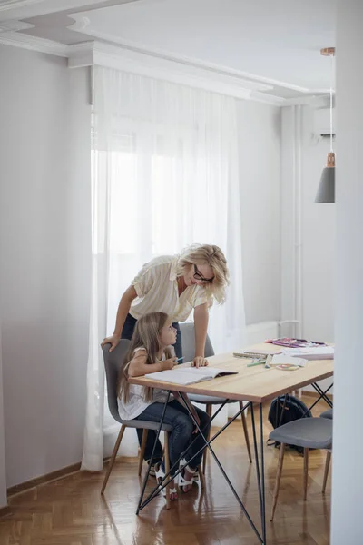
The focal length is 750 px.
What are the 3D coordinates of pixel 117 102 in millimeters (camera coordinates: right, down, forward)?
(-397, -1055, 4621)

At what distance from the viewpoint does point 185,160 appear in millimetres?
5219

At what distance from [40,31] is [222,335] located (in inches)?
102

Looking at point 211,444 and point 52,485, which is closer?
point 52,485

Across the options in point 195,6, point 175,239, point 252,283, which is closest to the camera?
point 195,6

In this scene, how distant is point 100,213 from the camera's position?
179 inches

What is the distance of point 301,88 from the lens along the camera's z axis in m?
5.87

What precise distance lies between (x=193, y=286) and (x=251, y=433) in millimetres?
1750

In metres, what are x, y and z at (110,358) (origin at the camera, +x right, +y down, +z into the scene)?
(-0.39, 0.46, 4.03)

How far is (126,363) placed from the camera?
3936mm

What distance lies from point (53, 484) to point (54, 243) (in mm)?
1421

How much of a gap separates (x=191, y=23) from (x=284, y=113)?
8.97 feet

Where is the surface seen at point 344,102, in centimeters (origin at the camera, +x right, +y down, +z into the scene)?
(56, -59, 258)

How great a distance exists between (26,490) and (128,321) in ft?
3.70

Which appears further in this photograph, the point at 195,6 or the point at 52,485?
the point at 52,485

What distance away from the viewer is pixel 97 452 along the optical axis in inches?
179

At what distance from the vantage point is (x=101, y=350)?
15.0ft

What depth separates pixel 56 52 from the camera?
4.40m

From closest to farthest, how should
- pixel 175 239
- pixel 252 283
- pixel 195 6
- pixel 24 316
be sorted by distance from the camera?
pixel 195 6, pixel 24 316, pixel 175 239, pixel 252 283

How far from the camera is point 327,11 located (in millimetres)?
3693

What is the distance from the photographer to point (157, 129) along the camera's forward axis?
493cm

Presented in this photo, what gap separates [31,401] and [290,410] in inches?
67.4

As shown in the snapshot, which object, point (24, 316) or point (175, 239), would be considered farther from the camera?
point (175, 239)
